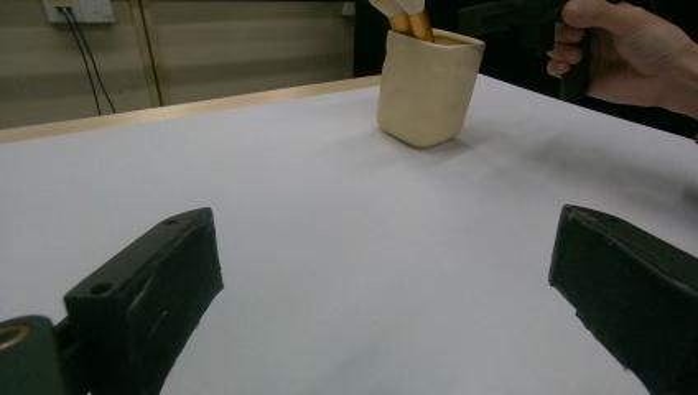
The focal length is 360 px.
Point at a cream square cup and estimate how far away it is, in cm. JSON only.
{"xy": [430, 69], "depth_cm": 33.9}
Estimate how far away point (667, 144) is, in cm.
46.9
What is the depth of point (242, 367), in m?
0.171
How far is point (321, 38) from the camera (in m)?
1.683
